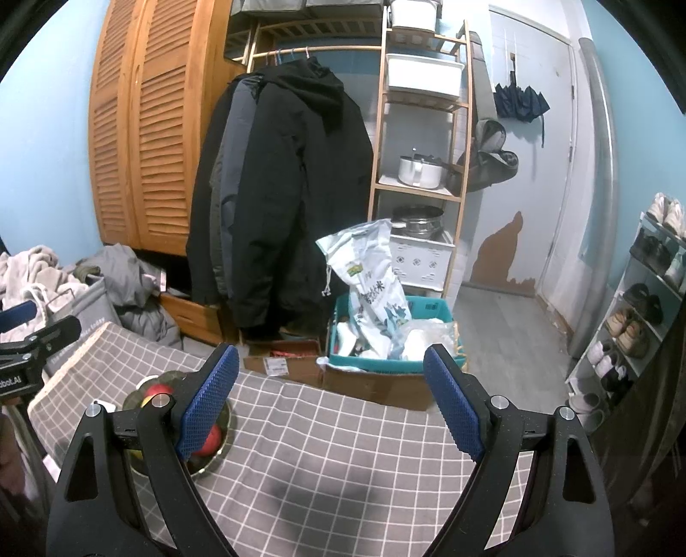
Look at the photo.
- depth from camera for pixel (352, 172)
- 78.5 cm
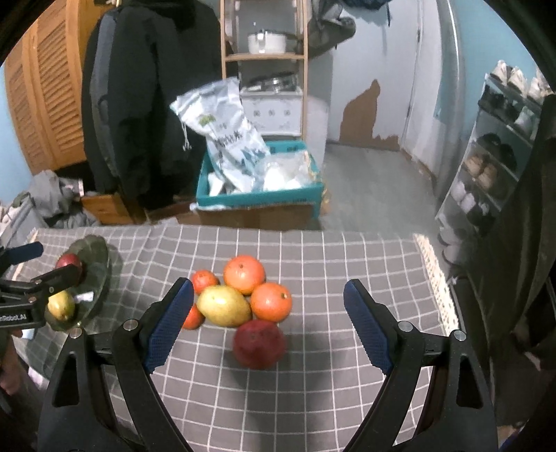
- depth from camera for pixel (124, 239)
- 40.7 cm
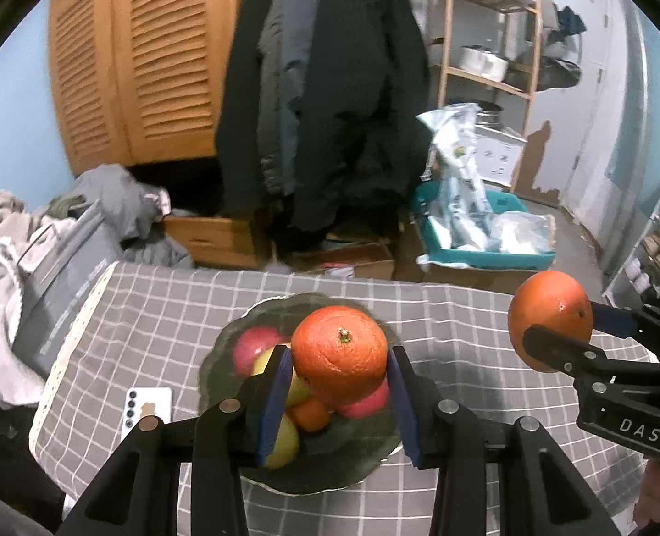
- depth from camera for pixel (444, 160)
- 50.7 cm
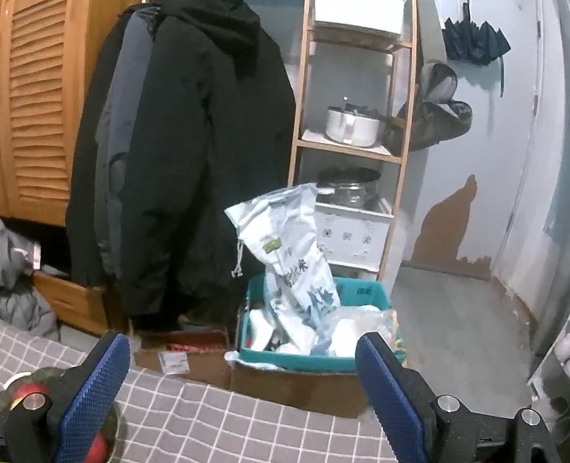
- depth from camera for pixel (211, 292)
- 75.8 cm
